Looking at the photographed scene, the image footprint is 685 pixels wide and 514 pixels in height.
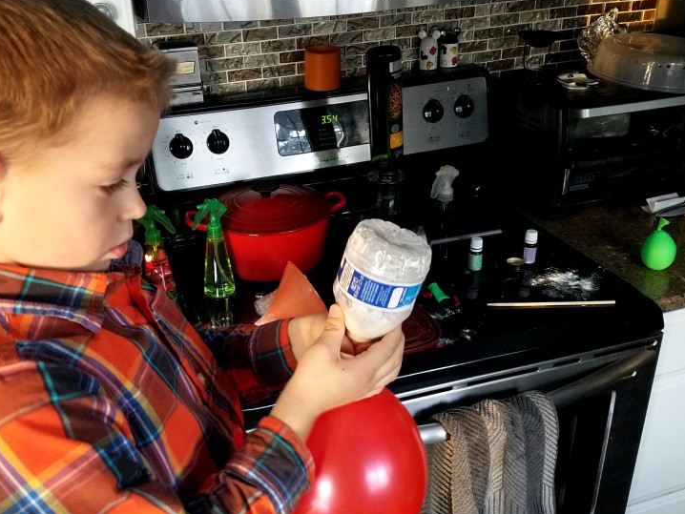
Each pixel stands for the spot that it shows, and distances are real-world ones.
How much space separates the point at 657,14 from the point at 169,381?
1631 mm

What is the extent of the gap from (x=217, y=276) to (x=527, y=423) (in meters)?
0.54

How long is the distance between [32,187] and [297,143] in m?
0.99

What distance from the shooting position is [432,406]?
116 centimetres

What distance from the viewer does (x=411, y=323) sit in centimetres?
119

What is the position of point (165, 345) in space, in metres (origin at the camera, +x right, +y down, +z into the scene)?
(-0.19, 0.09, 0.77)

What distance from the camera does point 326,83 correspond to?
5.08 ft

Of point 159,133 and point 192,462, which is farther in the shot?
point 159,133

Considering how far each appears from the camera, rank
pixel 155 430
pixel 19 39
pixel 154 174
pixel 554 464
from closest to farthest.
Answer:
pixel 19 39 → pixel 155 430 → pixel 554 464 → pixel 154 174

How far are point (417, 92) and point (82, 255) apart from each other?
1.11 metres

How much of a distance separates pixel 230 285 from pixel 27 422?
0.66 meters

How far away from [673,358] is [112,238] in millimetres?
1142

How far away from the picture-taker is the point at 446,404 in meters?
1.17

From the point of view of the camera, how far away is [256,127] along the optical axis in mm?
1509

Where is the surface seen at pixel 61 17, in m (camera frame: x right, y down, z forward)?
(-0.22, -0.19, 0.58)

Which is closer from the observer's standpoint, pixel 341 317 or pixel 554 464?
pixel 341 317

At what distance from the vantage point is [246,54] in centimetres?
157

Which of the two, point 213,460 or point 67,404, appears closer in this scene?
point 67,404

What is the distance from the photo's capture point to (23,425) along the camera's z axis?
56cm

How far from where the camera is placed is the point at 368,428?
0.86 metres

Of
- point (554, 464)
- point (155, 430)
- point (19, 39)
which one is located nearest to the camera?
point (19, 39)

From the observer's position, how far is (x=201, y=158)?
1.49 meters

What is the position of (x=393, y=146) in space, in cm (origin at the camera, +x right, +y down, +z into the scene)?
(10, -22, 148)
